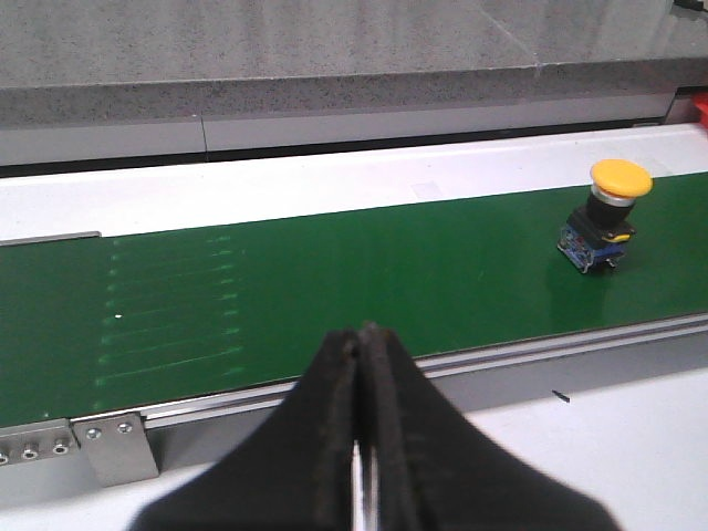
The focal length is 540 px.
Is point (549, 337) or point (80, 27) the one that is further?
point (80, 27)

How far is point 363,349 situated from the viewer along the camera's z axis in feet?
0.354

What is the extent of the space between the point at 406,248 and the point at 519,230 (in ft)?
0.302

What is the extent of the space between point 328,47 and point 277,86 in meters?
0.096

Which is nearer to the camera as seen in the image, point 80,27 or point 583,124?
point 80,27

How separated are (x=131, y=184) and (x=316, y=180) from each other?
0.190 metres

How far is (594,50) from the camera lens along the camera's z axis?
63.7 cm

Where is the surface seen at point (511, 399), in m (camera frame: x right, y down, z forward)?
(0.112, 0.114, 0.390)

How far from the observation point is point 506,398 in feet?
1.279

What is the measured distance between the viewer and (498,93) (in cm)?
60.9

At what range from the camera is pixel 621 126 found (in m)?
0.696

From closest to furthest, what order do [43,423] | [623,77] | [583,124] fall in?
[43,423] → [623,77] → [583,124]

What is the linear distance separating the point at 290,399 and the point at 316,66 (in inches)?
20.75

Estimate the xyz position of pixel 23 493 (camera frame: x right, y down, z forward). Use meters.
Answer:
(-0.198, 0.152, 0.327)

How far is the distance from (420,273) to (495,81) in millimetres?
313

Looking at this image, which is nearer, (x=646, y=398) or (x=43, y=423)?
(x=43, y=423)

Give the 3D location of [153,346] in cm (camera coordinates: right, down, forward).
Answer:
(-12.0, 6.3, 32.5)

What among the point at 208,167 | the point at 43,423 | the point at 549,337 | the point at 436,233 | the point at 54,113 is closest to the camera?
the point at 43,423

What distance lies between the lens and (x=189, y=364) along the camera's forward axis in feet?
1.039

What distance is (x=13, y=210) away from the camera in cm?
51.8

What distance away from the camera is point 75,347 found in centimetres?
32.2

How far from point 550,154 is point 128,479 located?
1.765 ft

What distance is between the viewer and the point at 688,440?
36.2 cm
